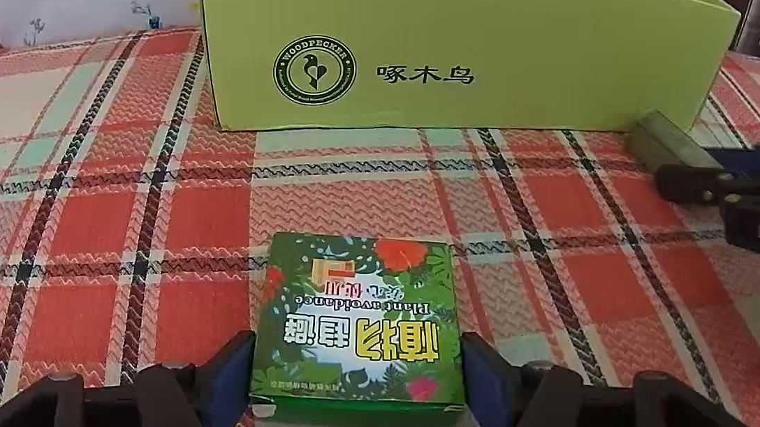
**I need the width of the green packet at (357, 319).
A) 0.032m
B) 0.056m**
B)

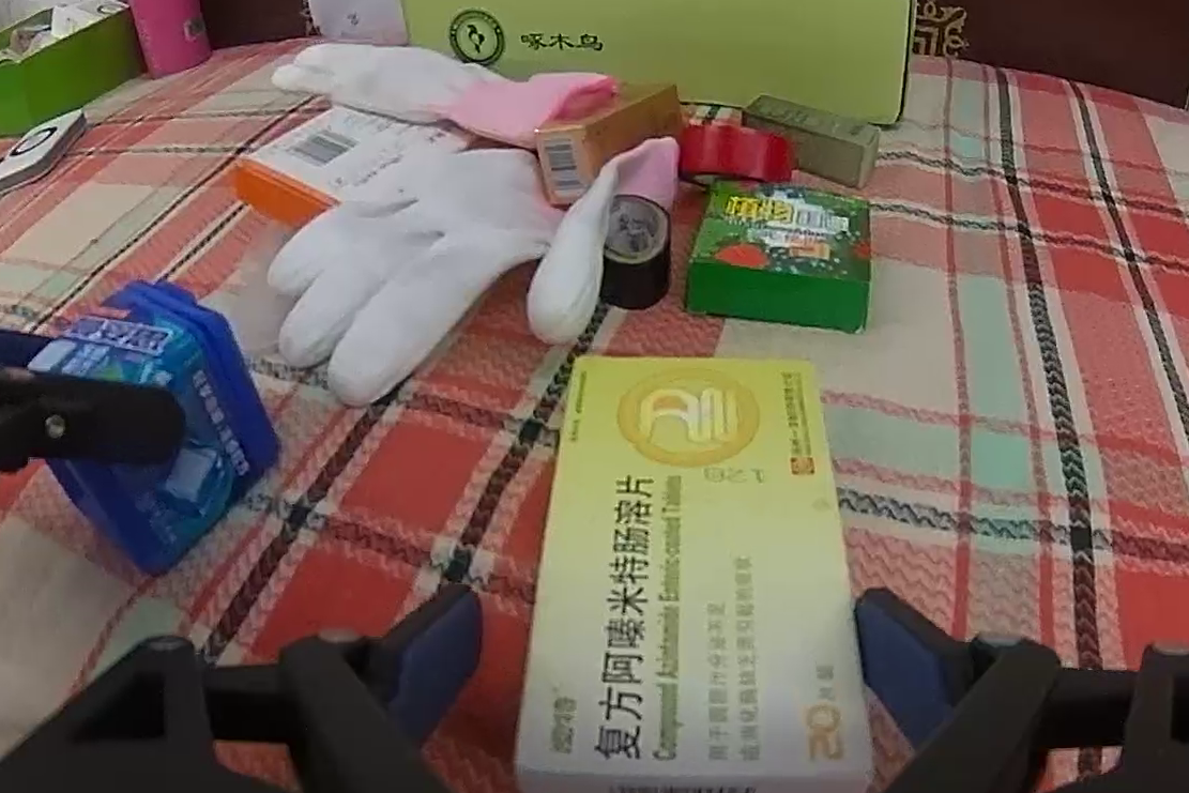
**I need the width of the small green printed carton.
A) 0.060m
B) 0.094m
C) 0.038m**
A)

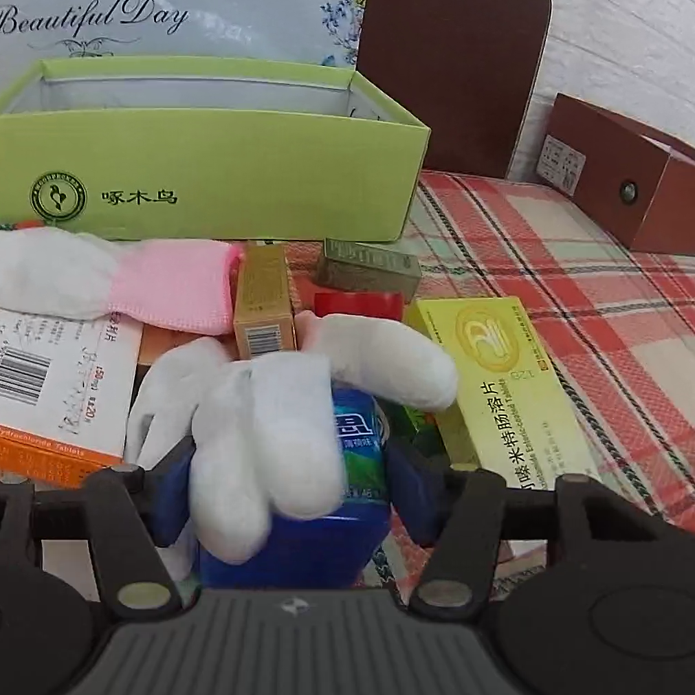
**I need the width of the pink cuff.
A) 0.136m
B) 0.053m
C) 0.033m
D) 0.085m**
B)

